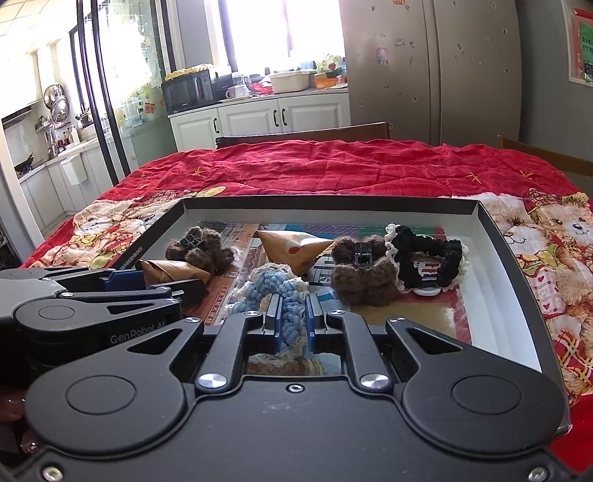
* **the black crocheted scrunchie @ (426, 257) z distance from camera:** 0.196 meters
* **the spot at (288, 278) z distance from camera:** 0.155 meters
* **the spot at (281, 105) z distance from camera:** 1.637 meters
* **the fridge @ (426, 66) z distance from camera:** 0.995 meters
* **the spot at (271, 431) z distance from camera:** 0.042 meters
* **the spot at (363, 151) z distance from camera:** 0.461 meters
